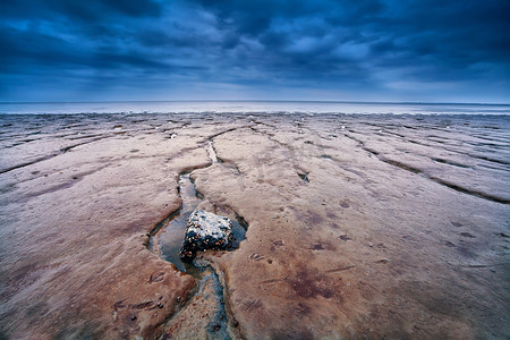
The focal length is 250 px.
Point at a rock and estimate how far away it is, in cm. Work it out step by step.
Location: (205, 234)
Edges: (180, 249), (230, 221)
Span in pixels = √((230 - 180)² + (249 - 221)²) = 57 px
True span ≈ 35.0 cm
Depth = focal length · true span / span in pixels = 250 · 35.0 / 57 = 153.5 cm
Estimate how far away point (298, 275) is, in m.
1.297
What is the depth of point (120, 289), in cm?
123.1
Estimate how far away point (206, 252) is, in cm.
149.4
